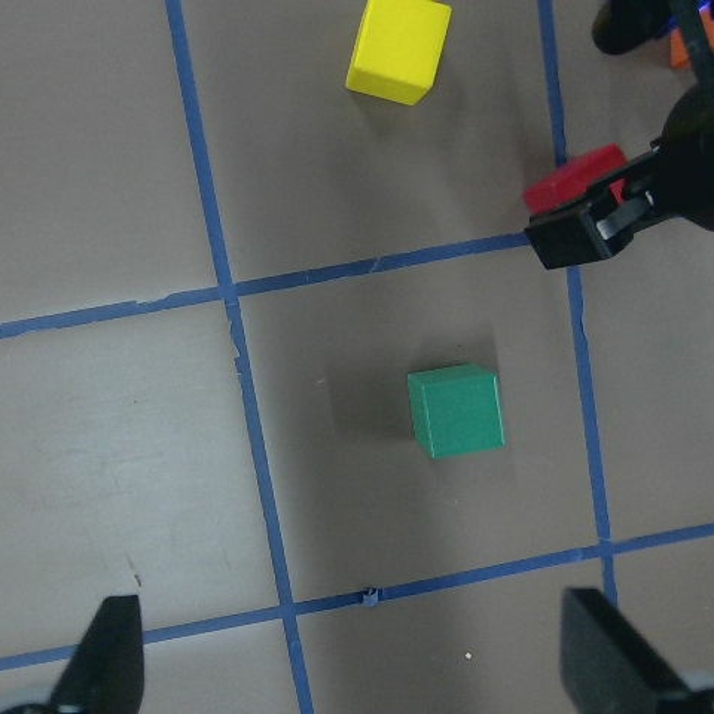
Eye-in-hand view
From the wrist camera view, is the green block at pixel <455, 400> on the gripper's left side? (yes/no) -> no
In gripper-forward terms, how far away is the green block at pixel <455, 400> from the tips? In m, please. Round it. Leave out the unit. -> 0.28
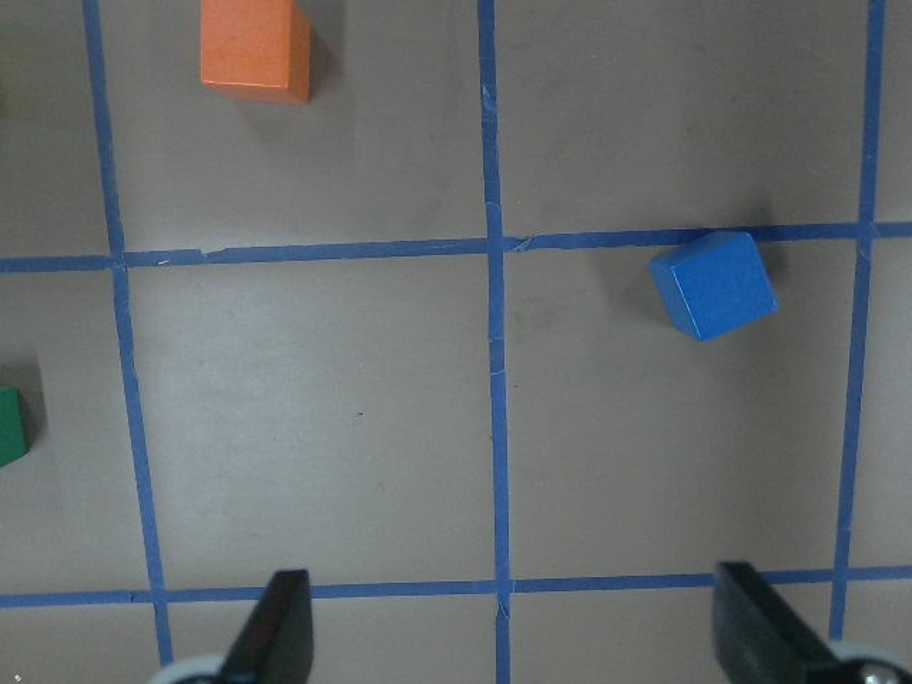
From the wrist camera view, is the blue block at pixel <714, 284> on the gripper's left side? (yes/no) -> no
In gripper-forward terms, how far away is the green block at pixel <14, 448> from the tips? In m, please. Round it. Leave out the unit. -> 0.27
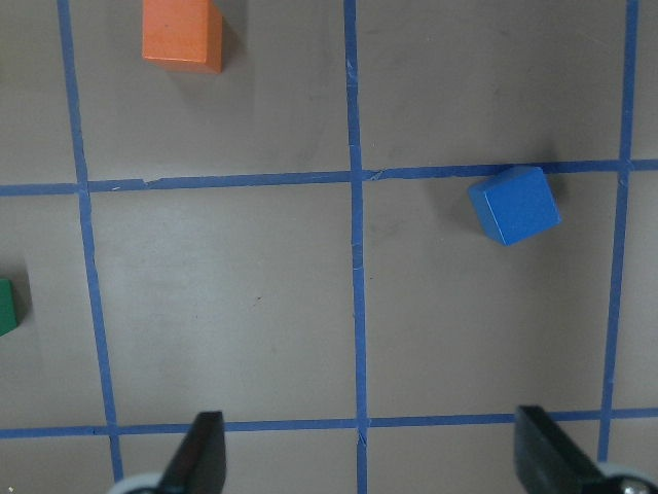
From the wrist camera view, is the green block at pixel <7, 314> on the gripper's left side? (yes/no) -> yes
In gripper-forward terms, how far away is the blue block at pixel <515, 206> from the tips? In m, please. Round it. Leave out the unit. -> 0.23
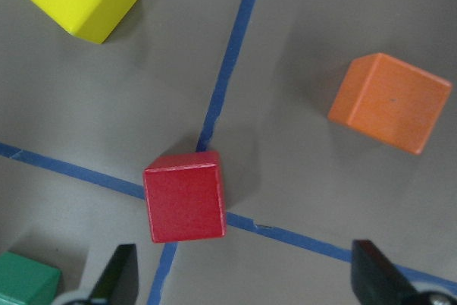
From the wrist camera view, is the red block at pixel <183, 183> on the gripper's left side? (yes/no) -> yes
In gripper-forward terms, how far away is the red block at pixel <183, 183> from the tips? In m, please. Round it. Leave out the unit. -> 0.07
